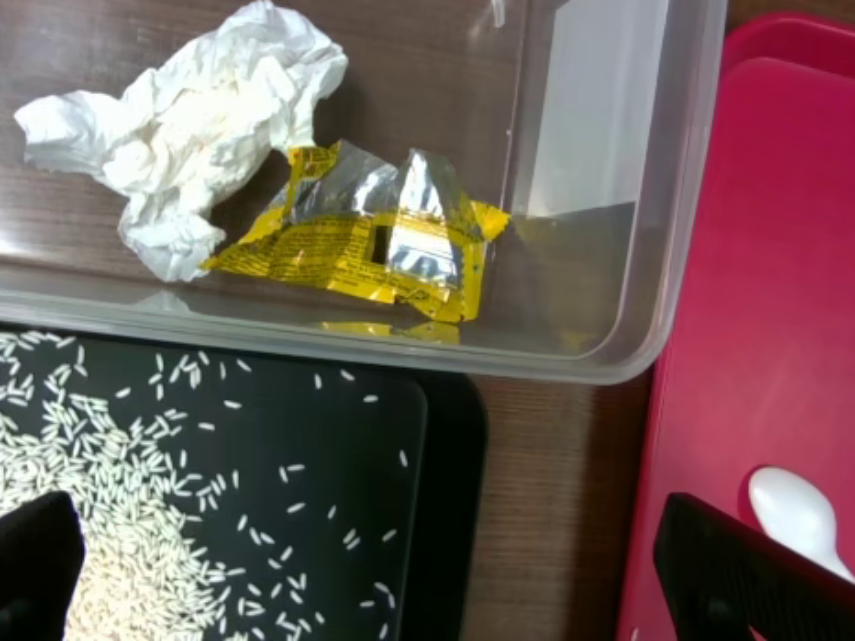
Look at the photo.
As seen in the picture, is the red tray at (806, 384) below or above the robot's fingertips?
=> Above
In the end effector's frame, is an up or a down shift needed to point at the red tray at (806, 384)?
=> down
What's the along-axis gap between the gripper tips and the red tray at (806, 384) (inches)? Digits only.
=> 6.5
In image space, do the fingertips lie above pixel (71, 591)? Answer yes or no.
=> Yes
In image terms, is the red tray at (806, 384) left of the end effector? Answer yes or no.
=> No
